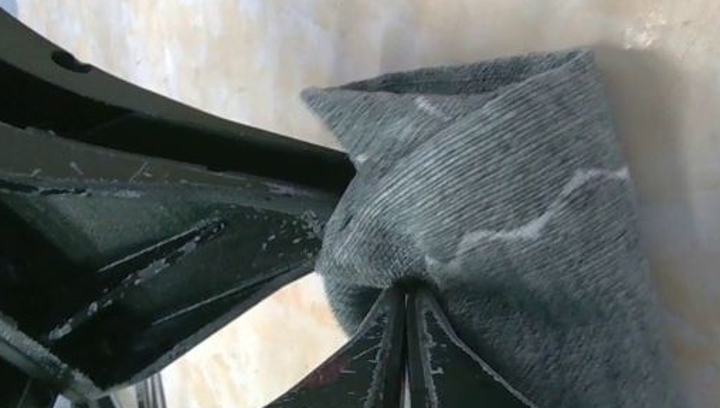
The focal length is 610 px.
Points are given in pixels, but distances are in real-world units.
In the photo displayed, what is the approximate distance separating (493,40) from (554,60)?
23 mm

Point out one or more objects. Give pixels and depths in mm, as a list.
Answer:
- napkin (503, 203): 100 mm

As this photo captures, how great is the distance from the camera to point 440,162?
0.104m

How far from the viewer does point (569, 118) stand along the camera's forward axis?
10.1cm

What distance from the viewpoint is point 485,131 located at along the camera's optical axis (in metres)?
0.102

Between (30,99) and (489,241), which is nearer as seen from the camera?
(489,241)

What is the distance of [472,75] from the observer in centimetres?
13.4

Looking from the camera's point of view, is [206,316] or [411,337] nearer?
[411,337]

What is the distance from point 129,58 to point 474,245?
0.986 ft

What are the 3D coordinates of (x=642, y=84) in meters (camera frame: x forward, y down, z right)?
(0.110, -0.022, 0.053)

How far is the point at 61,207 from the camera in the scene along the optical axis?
0.141 m

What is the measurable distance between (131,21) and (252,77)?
0.455 ft

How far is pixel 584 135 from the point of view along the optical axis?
10.1 cm

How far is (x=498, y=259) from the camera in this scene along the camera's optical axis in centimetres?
10.1

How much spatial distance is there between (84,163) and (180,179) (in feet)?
0.062

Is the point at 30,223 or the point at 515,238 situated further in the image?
the point at 30,223

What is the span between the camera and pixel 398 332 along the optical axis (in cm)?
11.1

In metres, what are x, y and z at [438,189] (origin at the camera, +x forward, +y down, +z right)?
(0.104, -0.003, 0.014)
